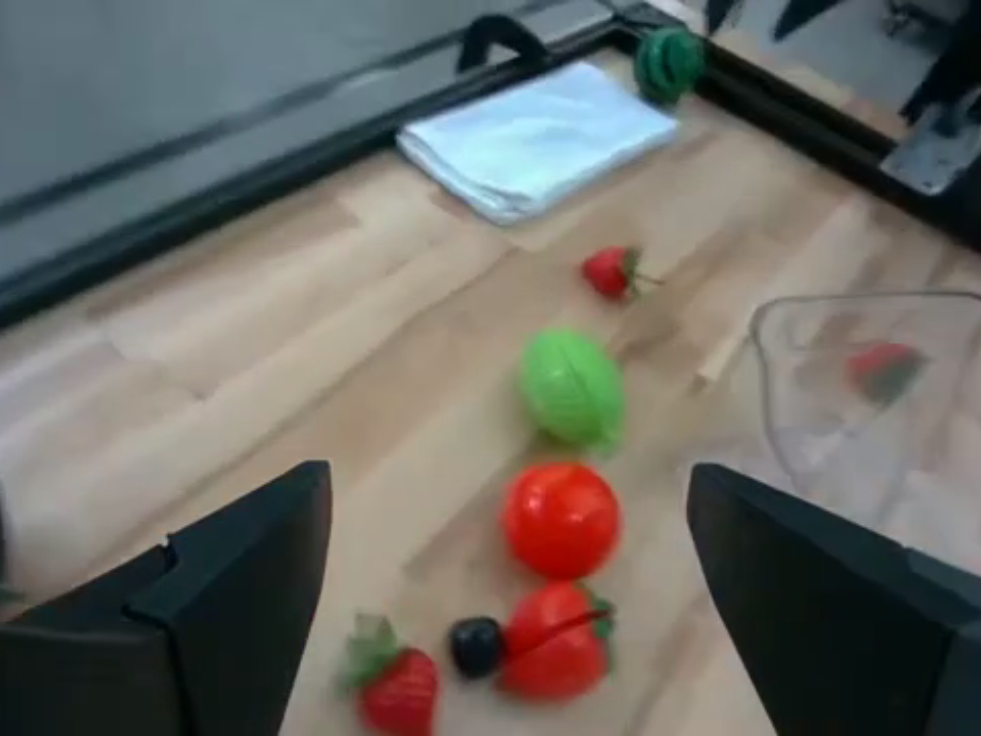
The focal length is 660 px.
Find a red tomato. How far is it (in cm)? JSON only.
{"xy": [563, 508], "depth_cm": 28.8}
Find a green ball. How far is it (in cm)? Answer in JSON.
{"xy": [573, 385], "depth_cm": 32.8}
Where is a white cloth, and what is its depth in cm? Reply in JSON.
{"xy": [514, 150], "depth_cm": 50.4}
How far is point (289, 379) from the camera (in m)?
0.35
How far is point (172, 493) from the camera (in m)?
0.30
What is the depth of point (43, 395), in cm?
32.0
